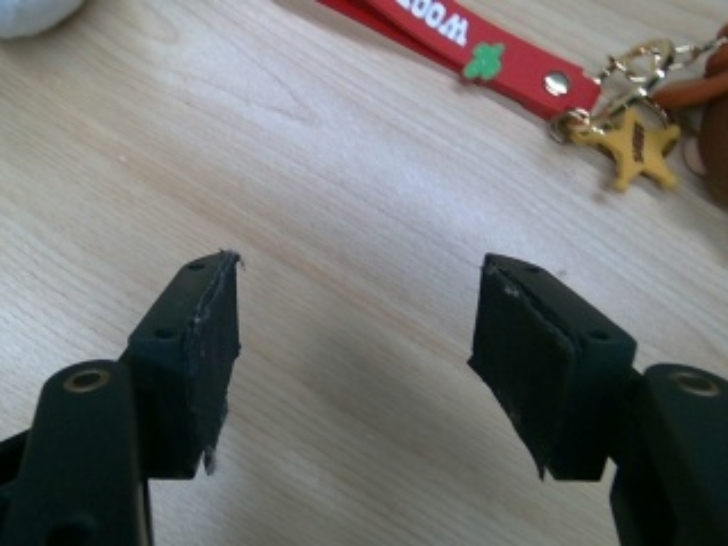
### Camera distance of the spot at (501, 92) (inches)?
6.1 in

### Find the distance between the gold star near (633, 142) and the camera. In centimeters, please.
15.0 cm

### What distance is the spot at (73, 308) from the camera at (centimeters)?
12.8 cm

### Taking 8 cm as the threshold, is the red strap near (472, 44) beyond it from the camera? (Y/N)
Y

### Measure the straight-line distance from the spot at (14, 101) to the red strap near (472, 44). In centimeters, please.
13.6 cm

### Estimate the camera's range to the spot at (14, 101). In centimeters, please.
13.5 cm

